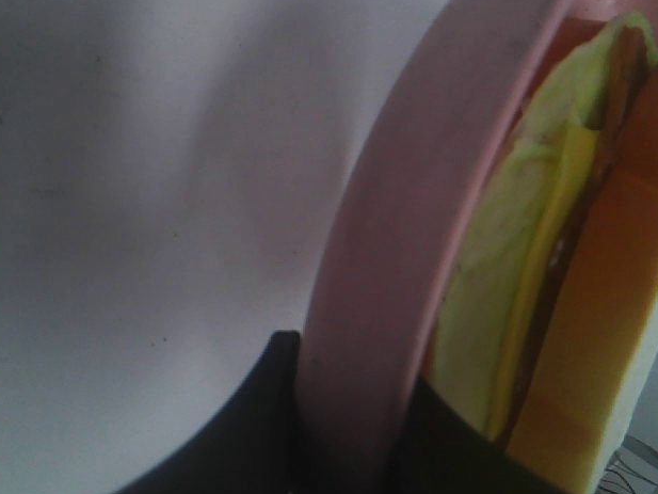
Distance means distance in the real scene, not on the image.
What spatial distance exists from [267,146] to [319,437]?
13.9cm

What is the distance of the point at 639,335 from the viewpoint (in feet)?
0.39

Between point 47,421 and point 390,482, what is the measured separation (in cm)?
12.7

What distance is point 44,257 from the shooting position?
0.15 meters

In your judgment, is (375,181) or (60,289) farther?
(60,289)

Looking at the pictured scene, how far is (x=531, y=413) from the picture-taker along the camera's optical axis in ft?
0.43

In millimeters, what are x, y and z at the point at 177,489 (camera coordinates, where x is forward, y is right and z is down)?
(63, -18, 28)

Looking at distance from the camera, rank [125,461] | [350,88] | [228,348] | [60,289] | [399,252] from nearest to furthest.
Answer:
[399,252] → [60,289] → [125,461] → [228,348] → [350,88]

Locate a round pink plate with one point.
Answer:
[413, 209]

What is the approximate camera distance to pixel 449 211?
0.07 m

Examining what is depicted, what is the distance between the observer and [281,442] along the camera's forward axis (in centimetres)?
8.1

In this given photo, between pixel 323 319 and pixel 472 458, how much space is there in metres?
0.03

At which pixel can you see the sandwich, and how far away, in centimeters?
(540, 271), 12.7 centimeters

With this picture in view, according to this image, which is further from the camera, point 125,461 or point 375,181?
point 125,461

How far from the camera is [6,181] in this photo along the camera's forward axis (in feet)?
0.46

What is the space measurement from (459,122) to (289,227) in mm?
153

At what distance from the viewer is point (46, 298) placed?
0.15 metres

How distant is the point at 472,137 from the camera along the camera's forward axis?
0.224 ft

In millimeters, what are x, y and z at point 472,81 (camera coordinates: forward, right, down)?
(71, 19, -22)
